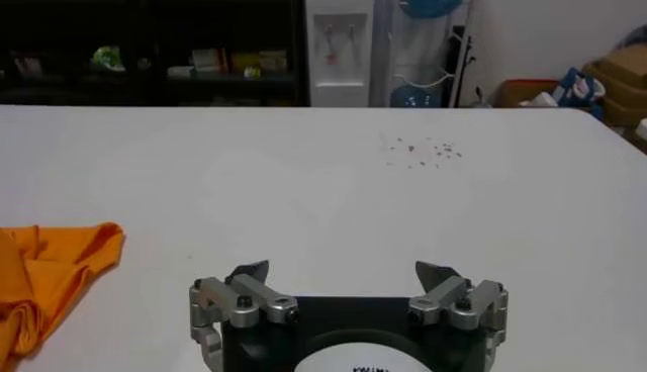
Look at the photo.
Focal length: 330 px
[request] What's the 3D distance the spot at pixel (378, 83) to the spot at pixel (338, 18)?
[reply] 49.3 centimeters
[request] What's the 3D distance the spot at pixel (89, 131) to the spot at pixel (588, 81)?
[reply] 213.4 centimeters
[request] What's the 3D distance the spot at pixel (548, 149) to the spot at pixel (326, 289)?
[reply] 41.2 centimeters
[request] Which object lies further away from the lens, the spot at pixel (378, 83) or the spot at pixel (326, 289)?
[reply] the spot at pixel (378, 83)
